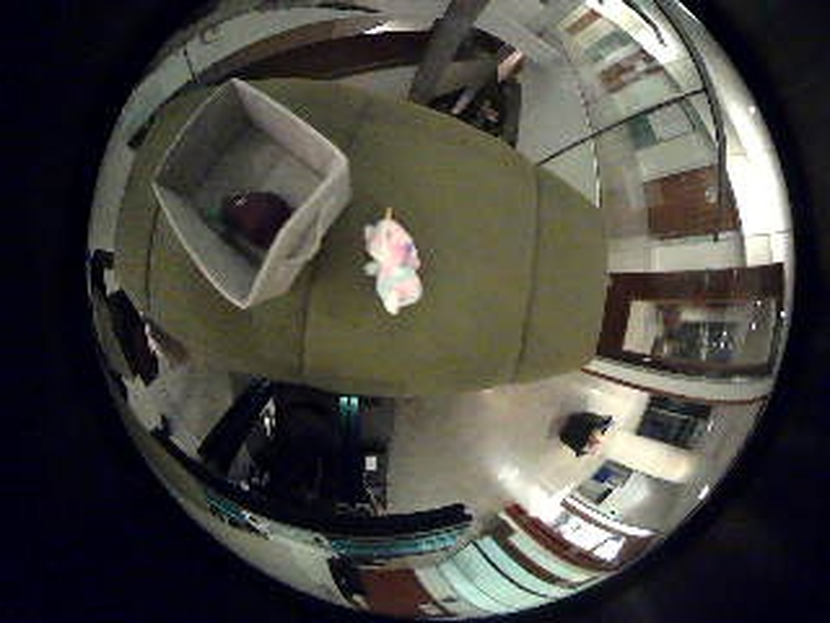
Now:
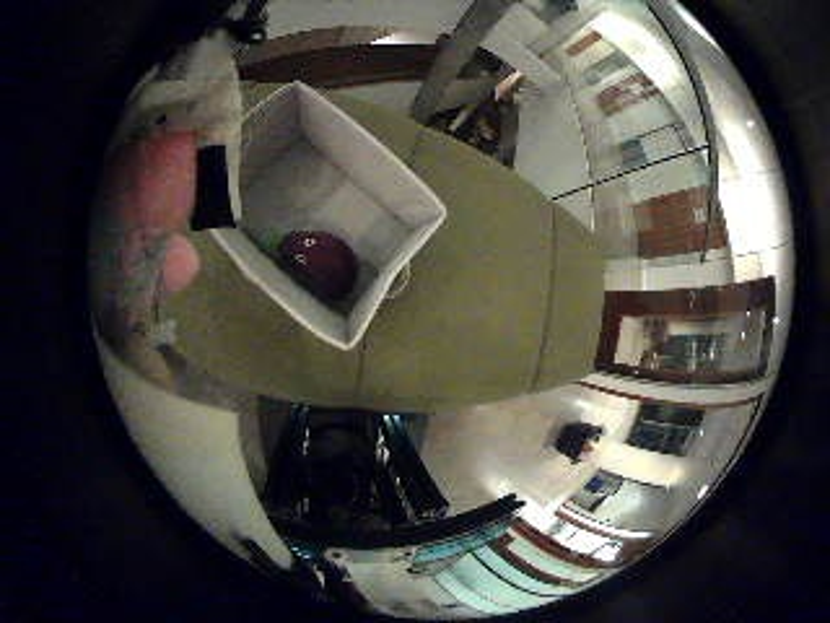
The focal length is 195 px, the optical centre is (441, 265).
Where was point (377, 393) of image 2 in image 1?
[324, 370]
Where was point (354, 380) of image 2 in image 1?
[297, 353]
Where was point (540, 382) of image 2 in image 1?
[524, 368]
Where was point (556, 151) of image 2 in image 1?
[559, 129]
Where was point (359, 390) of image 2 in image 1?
[303, 365]
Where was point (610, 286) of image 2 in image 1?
[618, 268]
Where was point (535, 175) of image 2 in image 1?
[537, 153]
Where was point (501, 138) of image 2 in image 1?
[506, 120]
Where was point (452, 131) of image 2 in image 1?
[455, 113]
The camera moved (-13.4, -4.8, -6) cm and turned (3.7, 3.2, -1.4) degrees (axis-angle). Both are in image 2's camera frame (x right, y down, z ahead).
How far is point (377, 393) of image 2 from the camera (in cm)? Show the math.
Same point in image 1: (324, 370)
Lens distortion: too large to triangulate
Depth ≈ 36.2 cm
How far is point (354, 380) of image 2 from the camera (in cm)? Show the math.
Same point in image 1: (297, 353)
Lens distortion: too large to triangulate
Depth ≈ 34.6 cm
